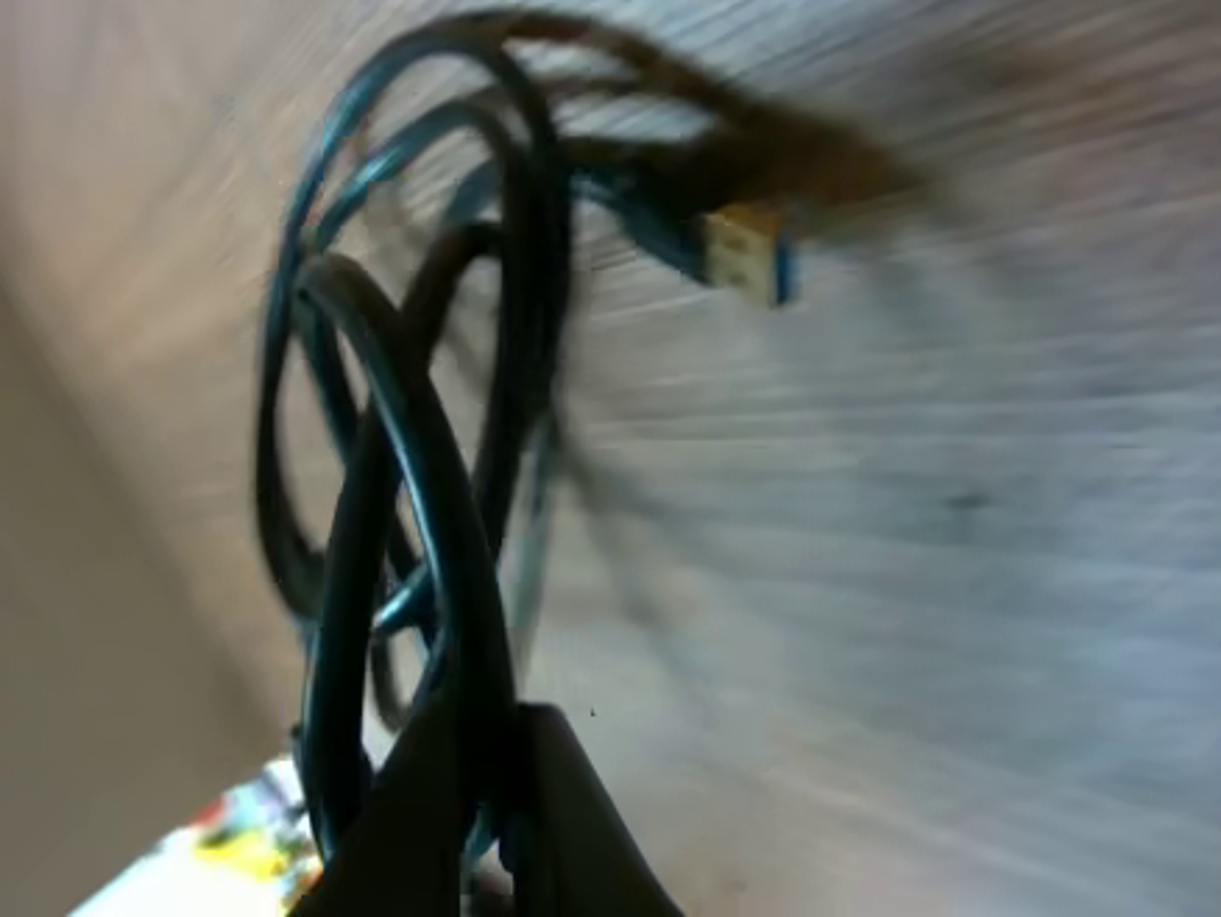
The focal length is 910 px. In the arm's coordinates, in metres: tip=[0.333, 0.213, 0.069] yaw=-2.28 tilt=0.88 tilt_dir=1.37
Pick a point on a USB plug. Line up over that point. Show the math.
USB plug: pixel (742, 255)
Spot straight below the gripper: (886, 384)
Offset right in the picture ≈ -0.025 m
Offset up in the picture ≈ 0.013 m
Picture right, in the arm's axes = (cos(yaw), sin(yaw)) = (cos(-2.28), sin(-2.28)) = (-0.651, -0.759)
Picture up, in the arm's axes = (-sin(yaw), cos(yaw)) = (0.759, -0.651)
Move = offset right · picture right + offset up · picture up = -0.025 · (-0.651, -0.759) + 0.013 · (0.759, -0.651) = (0.026, 0.011) m
Target = tip + move = (0.333, 0.213) + (0.026, 0.011) = (0.359, 0.224) m
Length of the move = √(0.026² + 0.011²) = 0.028 m
Lined up to begin with (within 0.02 m)? 0.028 ≥ 0.02, so no
